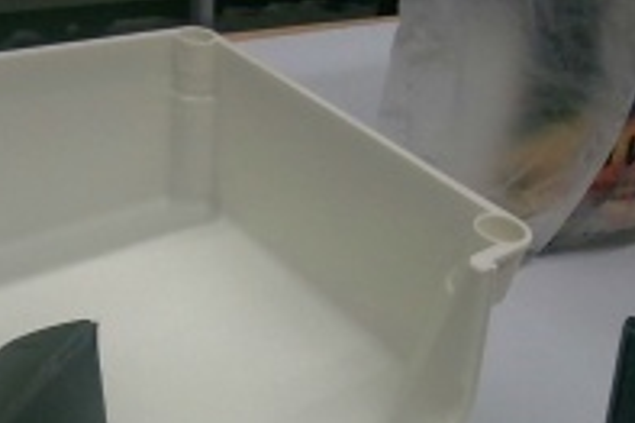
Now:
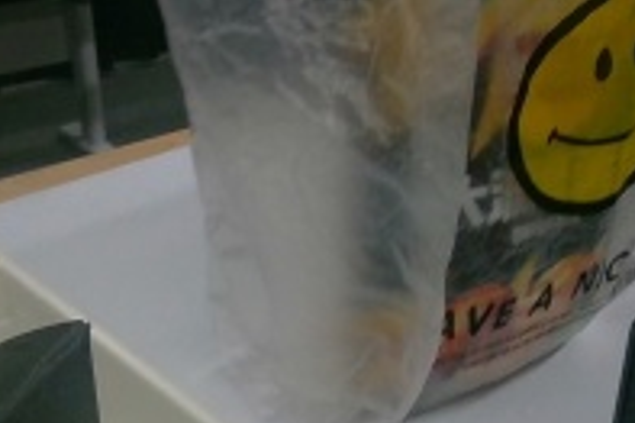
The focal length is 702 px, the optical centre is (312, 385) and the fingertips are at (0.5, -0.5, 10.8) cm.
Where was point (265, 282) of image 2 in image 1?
[453, 82]
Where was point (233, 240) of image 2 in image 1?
[427, 45]
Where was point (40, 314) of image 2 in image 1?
[245, 92]
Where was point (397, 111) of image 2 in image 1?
out of view
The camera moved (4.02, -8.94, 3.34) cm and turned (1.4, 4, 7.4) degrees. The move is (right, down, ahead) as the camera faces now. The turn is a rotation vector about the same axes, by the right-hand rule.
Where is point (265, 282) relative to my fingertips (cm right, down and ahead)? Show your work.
Match in image 1: (453, 82)
Lens distortion: small
Without the rotation = (453, 82) rotated by (-1.4, -4, -7.4) degrees = (363, 93)
Shift in y = 93 - 282 = -189 px
Pixels from centre = 93 - 385 = -292 px
Depth = (focal length * move down - pixels from centre * move ahead) / shift = (702 * (-8.94) - (-292) * 3.34) / (-189) = (-6275.88 - (-975.28)) / (-189) = -5300.6 / (-189) = 28.0 cm
Right of the camera = (x - centre x) * depth / focal length = (265 - 312) * 28.0 / 702 = -1.9 cm
Down from the camera = (y - centre y) * depth / focal length = (282 - 385) * 28.0 / 702 = -4.1 cm
From the fingertips = (right, down, depth) - fingertips = (-1.9, -4.1, 28.0) - (0.5, -0.5, 10.8) = (-2.4, -3.6, 17.2) cm
Would the fingertips close on that exact spot? no
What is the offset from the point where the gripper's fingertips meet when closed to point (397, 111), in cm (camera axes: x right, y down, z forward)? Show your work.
Match in image 1: out of view, so can't triangulate
Depth: about 20.7 cm
Right of the camera = (x - centre x) * depth / focal length = (397 - 312) * 20.7 / 702 = 2.5 cm
Down from the camera = (y - centre y) * depth / focal length = (111 - 385) * 20.7 / 702 = -8.1 cm
From the fingertips = (right, down, depth) - fingertips = (2.5, -8.1, 20.7) - (0.5, -0.5, 10.8) = (2.0, -7.6, 9.9) cm
Would the fingertips close on that exact spot? no
